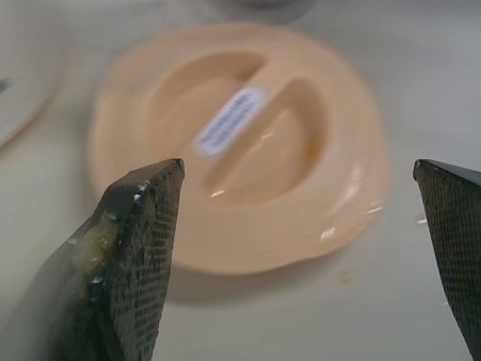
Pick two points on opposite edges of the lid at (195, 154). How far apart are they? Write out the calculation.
True size ≈ 12.8 cm
Edge pixels: (90, 170), (380, 127)
Size in the image = √((380 − 90)² + (170 − 127)²) = 293 px
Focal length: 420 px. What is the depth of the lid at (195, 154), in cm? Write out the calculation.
Depth = focal length × true size / size in the image = 420 × 12.8 / 293 = 18.3 cm
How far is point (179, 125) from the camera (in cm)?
18.5
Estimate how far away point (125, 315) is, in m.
0.062
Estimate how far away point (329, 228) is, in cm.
16.2
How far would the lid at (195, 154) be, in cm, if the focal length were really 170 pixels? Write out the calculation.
Depth = focal length × true size / size in the image = 170 × 12.8 / 293 = 7.4 cm
